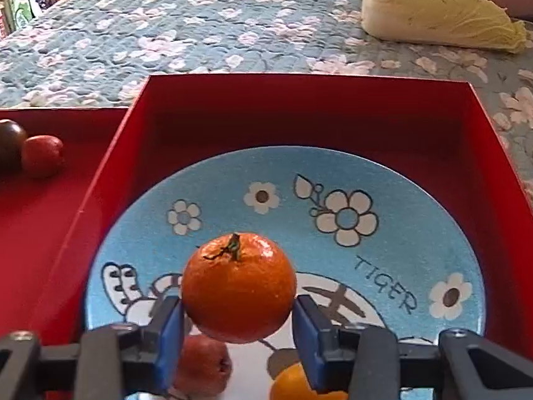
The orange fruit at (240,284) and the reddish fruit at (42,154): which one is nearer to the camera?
The orange fruit is closer.
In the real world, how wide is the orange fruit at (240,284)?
Close to 3 centimeters.
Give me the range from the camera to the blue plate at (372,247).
Its depth is about 26 centimeters.
